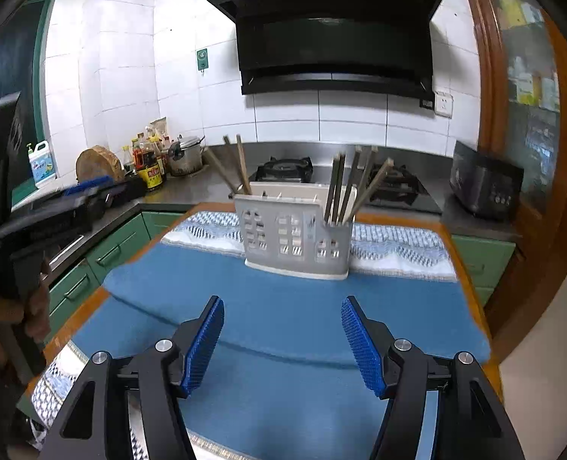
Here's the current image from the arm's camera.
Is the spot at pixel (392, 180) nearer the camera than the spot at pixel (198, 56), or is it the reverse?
the spot at pixel (392, 180)
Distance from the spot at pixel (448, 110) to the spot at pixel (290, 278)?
110.0 cm
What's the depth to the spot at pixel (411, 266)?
39.5 cm
